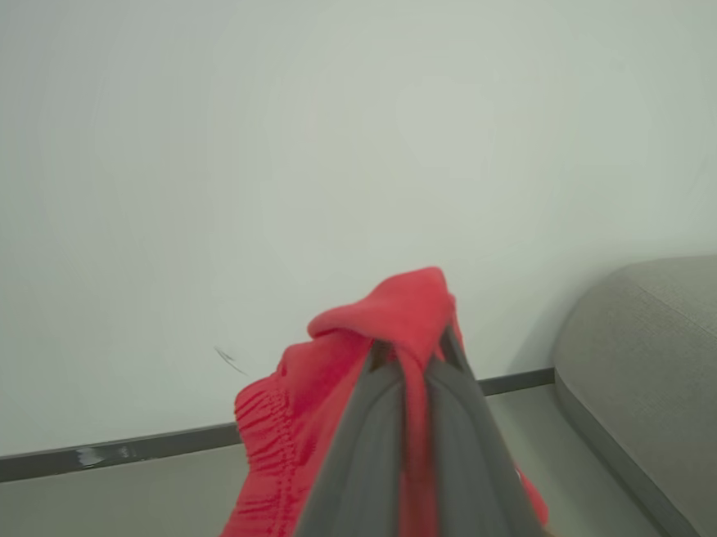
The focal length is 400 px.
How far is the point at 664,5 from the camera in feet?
1.401

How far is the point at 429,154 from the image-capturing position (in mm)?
476

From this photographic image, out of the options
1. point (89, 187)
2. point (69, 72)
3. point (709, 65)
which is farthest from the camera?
point (709, 65)

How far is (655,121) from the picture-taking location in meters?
0.508

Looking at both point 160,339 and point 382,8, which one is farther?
point 160,339

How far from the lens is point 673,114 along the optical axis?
0.508 meters

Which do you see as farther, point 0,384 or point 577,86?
point 0,384

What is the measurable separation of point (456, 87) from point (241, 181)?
262 millimetres

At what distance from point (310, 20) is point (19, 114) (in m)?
0.272

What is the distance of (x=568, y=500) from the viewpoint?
0.582 meters

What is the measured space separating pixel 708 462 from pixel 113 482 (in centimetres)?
76.1

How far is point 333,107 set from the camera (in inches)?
16.91

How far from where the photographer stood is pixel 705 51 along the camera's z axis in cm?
46.6

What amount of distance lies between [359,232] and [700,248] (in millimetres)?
671

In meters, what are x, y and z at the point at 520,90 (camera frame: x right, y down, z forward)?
(0.195, -0.217, 0.455)

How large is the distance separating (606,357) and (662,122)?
0.358 meters

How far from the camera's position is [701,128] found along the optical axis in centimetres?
52.9

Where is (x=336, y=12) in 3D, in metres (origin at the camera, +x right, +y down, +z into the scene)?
(-0.021, -0.248, 0.384)

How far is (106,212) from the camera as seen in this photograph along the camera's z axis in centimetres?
44.5

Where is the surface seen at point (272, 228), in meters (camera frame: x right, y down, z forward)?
(-0.098, -0.048, 0.491)

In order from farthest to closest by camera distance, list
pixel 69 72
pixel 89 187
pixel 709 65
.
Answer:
pixel 709 65 → pixel 89 187 → pixel 69 72

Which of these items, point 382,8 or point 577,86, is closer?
point 382,8

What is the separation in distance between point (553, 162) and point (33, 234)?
1.982 ft
